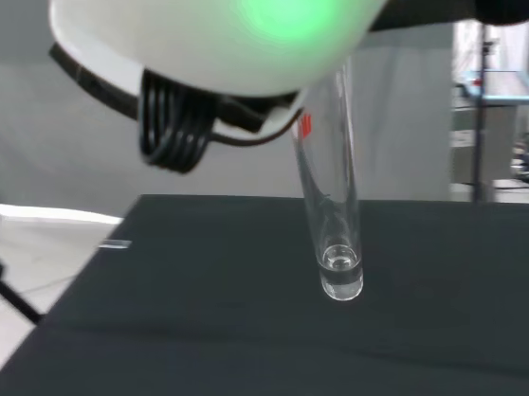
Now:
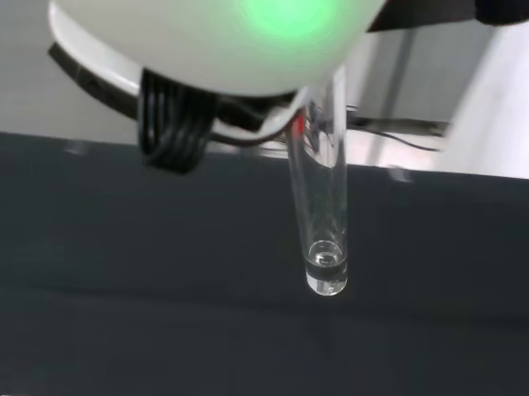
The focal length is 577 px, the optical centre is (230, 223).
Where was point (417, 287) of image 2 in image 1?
out of view
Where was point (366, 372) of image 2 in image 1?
out of view
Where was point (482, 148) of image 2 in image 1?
out of view
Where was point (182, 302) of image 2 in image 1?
[503, 372]
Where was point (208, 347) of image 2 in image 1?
out of view
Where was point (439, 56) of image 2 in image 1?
out of view
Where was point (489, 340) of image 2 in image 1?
out of view
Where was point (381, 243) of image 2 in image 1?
out of view
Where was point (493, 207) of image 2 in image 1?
out of view
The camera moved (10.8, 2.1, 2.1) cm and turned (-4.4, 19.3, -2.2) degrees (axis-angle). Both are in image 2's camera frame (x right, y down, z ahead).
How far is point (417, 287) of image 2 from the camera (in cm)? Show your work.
Same point in image 1: out of view, so can't triangulate
Depth ≈ 67.9 cm
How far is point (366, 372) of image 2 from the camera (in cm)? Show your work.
Same point in image 1: out of view, so can't triangulate
Depth ≈ 56.7 cm
